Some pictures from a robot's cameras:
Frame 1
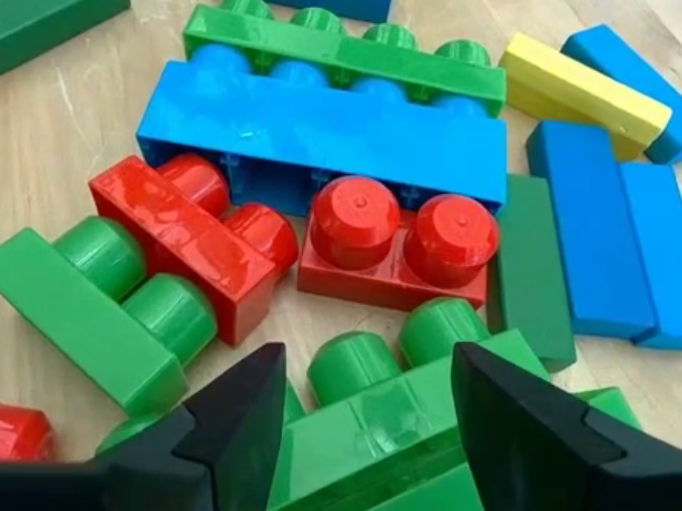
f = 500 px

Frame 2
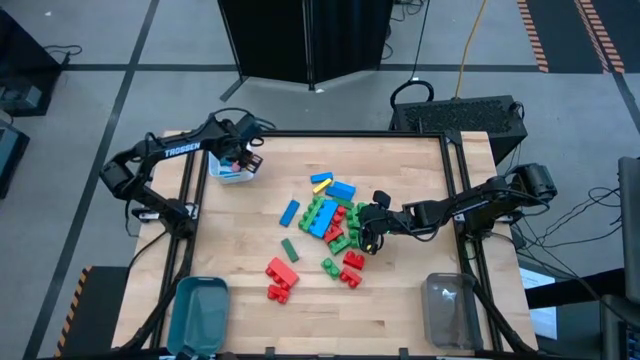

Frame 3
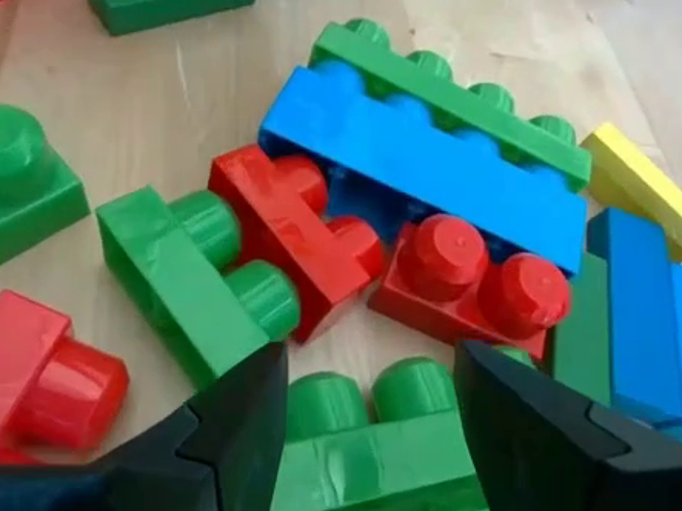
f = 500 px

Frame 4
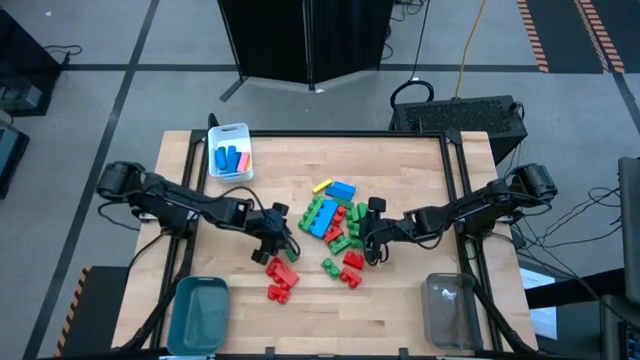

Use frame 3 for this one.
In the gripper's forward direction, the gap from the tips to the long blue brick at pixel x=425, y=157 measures 0.096 m.
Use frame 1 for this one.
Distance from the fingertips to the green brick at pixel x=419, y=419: 0.035 m.
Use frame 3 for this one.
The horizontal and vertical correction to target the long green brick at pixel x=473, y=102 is 0.052 m to the right and 0.051 m up.
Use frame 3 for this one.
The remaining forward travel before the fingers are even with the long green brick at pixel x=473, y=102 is 0.126 m.
